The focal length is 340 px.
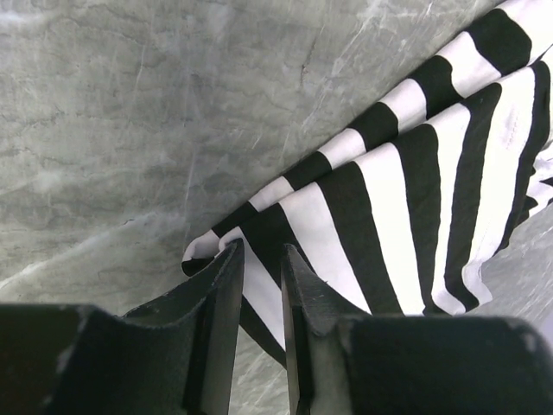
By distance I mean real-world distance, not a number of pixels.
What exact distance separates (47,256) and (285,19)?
0.119 meters

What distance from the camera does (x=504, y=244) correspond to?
0.788 feet

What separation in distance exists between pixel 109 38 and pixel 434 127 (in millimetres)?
139

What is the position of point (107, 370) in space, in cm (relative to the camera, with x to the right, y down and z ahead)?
(-2.1, 2.0, 4.2)

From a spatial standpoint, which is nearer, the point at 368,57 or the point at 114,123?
the point at 114,123

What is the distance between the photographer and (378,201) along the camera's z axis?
0.168 m

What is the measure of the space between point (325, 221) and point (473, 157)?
92mm

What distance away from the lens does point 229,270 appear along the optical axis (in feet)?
0.378

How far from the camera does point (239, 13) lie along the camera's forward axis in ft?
0.369

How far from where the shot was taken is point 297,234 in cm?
16.0

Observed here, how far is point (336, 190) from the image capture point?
0.156 m

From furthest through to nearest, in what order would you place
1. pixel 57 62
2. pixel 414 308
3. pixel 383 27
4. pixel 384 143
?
pixel 414 308
pixel 384 143
pixel 383 27
pixel 57 62

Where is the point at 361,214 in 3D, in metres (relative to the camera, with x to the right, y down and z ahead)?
(0.043, 0.003, 0.168)

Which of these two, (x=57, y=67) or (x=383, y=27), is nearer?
(x=57, y=67)

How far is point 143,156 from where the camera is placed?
0.118m

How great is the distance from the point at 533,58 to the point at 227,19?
0.149 meters

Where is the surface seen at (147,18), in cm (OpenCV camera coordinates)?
(-3.8, -5.7, 10.0)

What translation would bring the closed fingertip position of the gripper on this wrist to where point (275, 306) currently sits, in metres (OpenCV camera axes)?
(0.006, 0.034, 0.030)

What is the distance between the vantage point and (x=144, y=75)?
0.107 metres

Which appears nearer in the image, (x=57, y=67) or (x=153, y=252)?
(x=57, y=67)

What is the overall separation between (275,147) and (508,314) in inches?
17.39

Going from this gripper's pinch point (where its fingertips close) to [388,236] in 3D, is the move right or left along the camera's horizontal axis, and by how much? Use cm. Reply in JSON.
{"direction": "right", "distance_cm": 6.7}

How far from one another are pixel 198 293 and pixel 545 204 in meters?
0.298

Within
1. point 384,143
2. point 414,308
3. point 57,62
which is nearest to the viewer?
point 57,62

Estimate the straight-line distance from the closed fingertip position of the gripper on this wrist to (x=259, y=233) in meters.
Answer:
0.008

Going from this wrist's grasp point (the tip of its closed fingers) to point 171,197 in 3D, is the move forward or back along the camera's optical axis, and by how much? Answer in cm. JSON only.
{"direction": "back", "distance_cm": 1.9}

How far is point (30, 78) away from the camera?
3.68 inches
